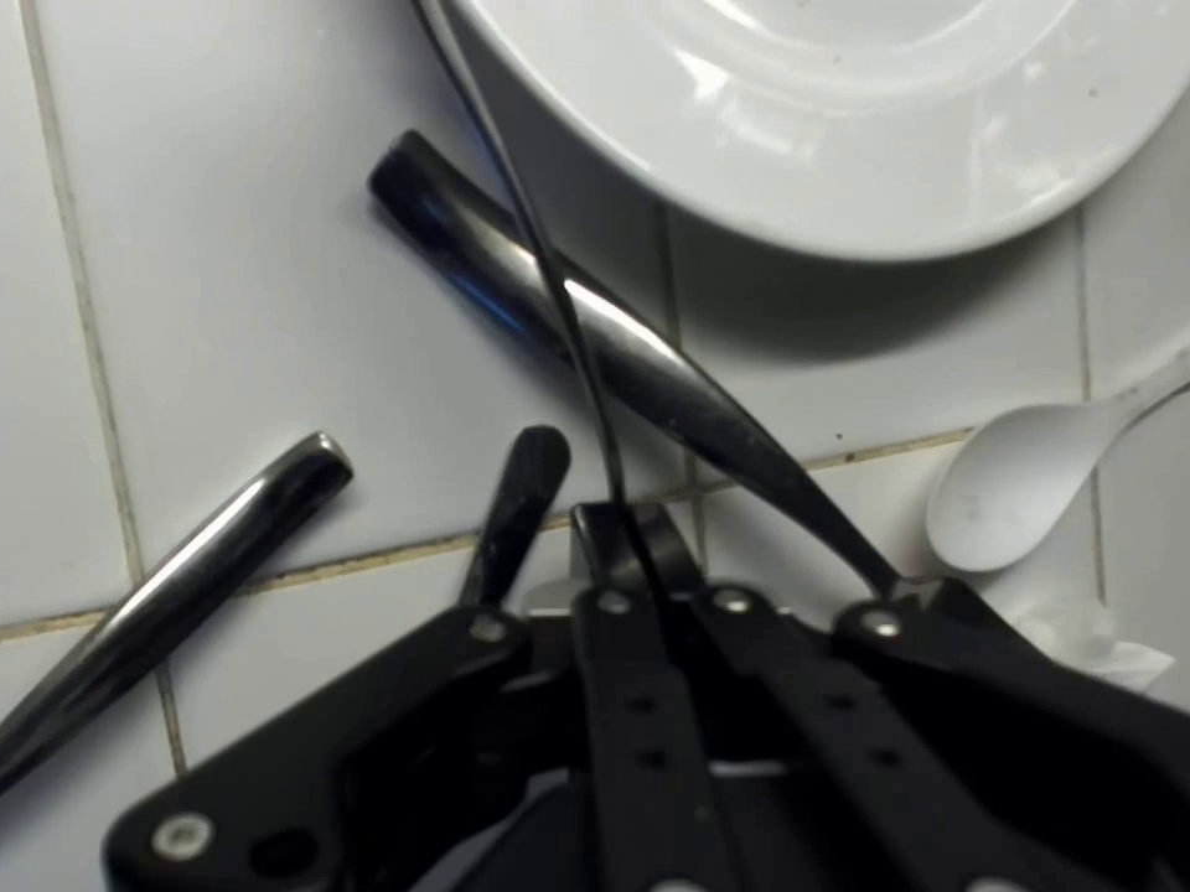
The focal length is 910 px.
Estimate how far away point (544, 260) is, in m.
0.168
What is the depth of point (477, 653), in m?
0.114
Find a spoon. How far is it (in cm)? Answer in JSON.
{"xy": [1009, 485], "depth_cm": 20.9}
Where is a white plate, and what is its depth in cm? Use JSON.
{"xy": [872, 128], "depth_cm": 17.9}
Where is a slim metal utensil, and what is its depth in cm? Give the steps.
Location: (283, 497)
Opposite edges: (64, 655), (109, 703)
Apparent span = √((109 − 64)² + (703 − 655)²) = 66 px
Actual span ≈ 1.1 cm
Distance = focal length × actual span ÷ apparent span = 910 × 1.1 ÷ 66 = 15.2 cm
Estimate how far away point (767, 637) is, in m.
0.118
